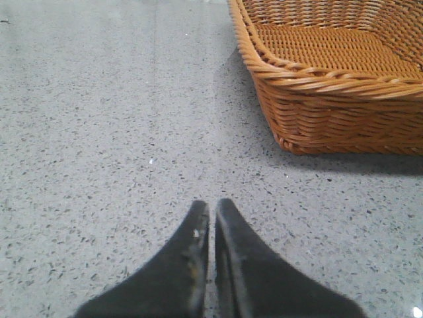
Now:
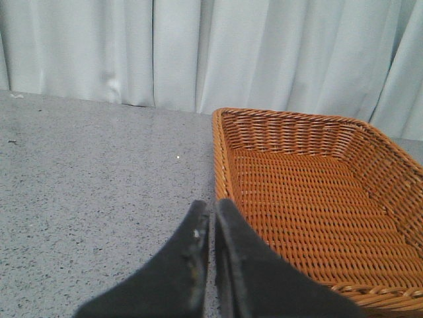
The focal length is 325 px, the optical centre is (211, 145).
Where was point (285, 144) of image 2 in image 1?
[306, 17]
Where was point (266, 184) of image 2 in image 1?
[285, 50]
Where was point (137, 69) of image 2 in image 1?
out of view
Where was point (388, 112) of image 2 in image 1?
out of view
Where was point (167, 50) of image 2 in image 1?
out of view
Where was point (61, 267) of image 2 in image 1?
[68, 112]
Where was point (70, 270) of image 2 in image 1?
[78, 115]
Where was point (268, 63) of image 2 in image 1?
out of view
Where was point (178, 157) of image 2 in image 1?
[187, 35]
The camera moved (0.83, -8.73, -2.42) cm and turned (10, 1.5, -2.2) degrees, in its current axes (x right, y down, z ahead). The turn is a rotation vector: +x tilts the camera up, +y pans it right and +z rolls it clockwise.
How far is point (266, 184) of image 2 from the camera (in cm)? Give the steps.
Match in image 1: (285, 50)
Lens distortion: small
Corrected for the turn = (285, 50) rotated by (-10, -1.5, 2.2) degrees = (276, 112)
Disparity in y = 112 - 184 = -72 px
Pixels from centre = 112 - 145 = -33 px
Depth = (focal length * move down - pixels from centre * move ahead) / disparity = (325 * (-8.73) - (-33) * (-2.42)) / (-72) = (-2837.25 - 79.86) / (-72) = -2917.11 / (-72) = 40.5 cm
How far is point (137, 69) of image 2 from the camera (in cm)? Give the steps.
Match in image 1: out of view, so can't triangulate
Estimated depth ≈ 60.7 cm
